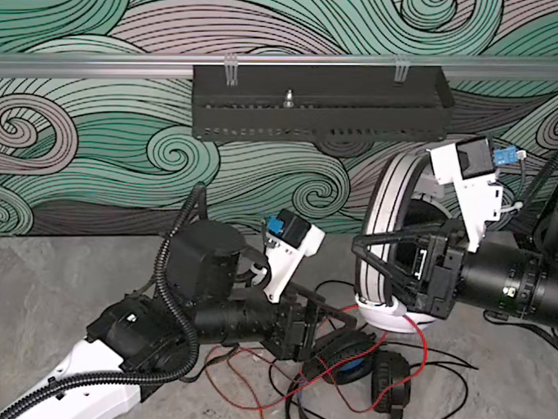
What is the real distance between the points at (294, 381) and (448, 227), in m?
0.51
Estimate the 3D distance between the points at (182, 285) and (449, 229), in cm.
24.1
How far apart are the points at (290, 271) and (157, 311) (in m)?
0.14
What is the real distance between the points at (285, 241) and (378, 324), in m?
0.15
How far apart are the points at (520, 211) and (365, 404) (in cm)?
55.9
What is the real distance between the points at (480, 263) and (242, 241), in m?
0.21
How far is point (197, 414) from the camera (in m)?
0.98
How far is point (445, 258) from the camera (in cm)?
47.7
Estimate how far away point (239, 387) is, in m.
1.02
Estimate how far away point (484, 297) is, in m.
0.50
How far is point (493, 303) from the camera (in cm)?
49.4
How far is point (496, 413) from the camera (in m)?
0.99
